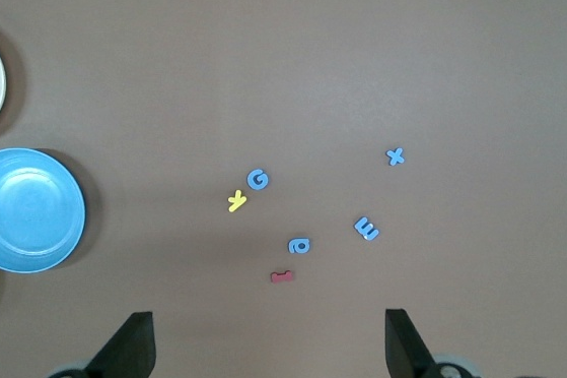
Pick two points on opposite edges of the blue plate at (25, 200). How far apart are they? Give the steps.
Actual span ~ 19.5 cm
Edge pixels: (26, 149), (26, 272)
Apparent span = 272 - 149 = 123 px
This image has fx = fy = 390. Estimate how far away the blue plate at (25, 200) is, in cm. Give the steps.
Depth = focal length * actual span / apparent span = 390 * 19.5 / 123 = 61.8 cm
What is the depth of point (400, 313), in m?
0.14
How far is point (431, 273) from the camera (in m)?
0.64
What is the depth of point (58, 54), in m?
0.61
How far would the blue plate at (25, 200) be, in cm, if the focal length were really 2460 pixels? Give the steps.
Depth = focal length * actual span / apparent span = 2460 * 19.5 / 123 = 390.0 cm
